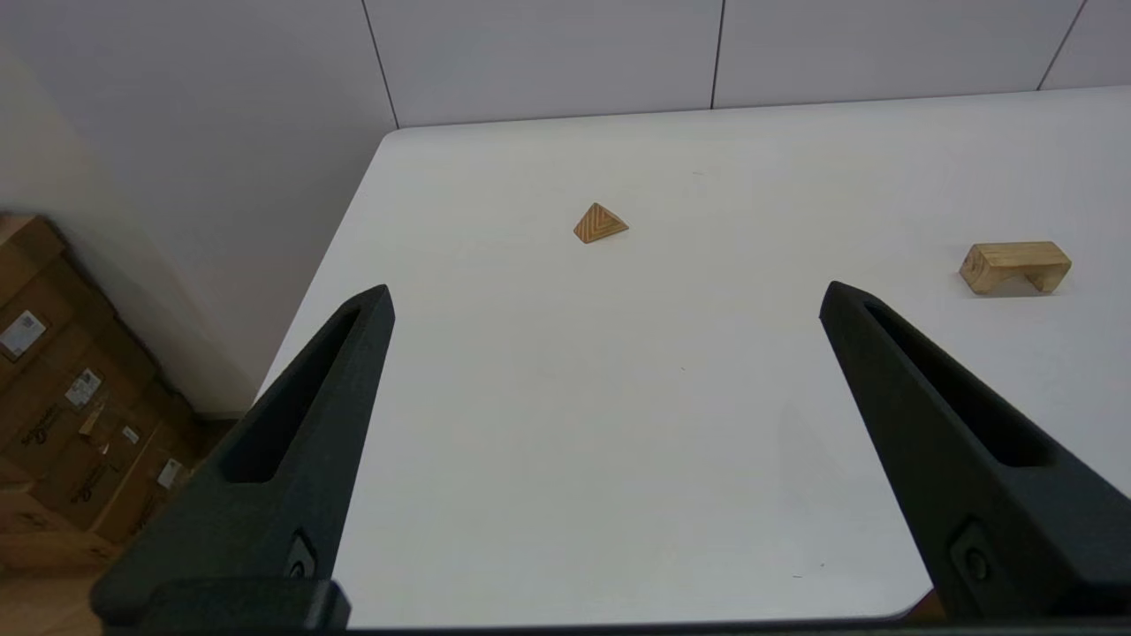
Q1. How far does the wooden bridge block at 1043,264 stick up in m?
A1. approximately 0.03 metres

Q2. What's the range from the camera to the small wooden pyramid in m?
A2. approximately 0.52 metres

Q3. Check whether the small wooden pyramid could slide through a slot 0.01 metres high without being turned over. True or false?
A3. false

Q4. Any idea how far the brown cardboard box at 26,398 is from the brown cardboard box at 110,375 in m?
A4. approximately 0.16 metres

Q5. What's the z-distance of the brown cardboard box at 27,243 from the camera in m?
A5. approximately 0.86 metres

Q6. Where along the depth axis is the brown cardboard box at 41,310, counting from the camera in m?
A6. approximately 0.88 metres

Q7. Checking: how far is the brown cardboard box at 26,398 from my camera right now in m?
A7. approximately 0.86 metres

